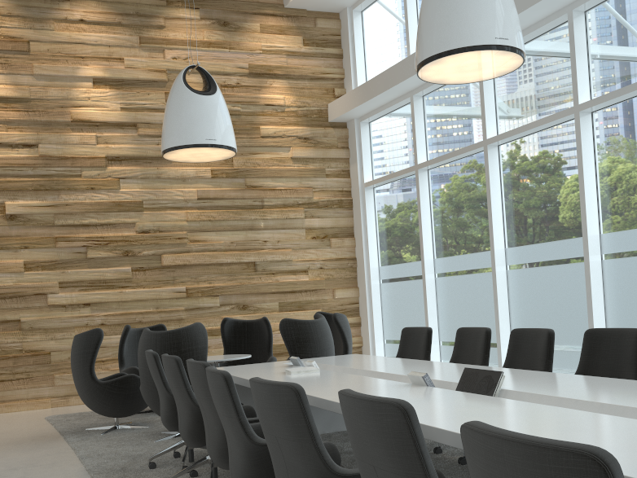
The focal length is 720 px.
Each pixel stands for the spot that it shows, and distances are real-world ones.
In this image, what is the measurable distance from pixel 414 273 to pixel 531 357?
595cm

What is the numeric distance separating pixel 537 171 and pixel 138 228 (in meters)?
5.89

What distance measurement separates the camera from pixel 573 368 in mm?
8163

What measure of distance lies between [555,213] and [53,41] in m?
7.58

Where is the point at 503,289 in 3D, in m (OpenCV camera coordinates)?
(2.37, 0.65, 9.19)

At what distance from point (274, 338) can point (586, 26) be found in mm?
6401

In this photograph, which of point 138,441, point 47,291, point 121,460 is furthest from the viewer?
point 47,291

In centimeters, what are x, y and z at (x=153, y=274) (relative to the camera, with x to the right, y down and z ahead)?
(-253, 54, 1110)

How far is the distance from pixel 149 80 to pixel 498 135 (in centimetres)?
546

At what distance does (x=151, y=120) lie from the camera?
37.1ft

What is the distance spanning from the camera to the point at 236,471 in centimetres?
348

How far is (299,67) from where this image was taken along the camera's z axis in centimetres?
1224

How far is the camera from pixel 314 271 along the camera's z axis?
39.3 feet

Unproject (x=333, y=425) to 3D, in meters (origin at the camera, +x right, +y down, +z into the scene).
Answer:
(0.14, 1.79, 6.81)

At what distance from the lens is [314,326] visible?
24.2ft

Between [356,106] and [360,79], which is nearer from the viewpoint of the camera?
[356,106]

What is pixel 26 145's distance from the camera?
10679 mm

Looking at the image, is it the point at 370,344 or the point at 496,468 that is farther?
the point at 370,344

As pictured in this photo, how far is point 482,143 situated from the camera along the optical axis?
9.40 metres

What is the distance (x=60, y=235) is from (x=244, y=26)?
14.7ft

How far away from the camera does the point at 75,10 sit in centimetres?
1111

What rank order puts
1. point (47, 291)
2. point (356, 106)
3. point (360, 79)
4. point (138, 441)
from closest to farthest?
point (138, 441), point (47, 291), point (356, 106), point (360, 79)

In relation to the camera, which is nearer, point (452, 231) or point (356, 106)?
point (452, 231)
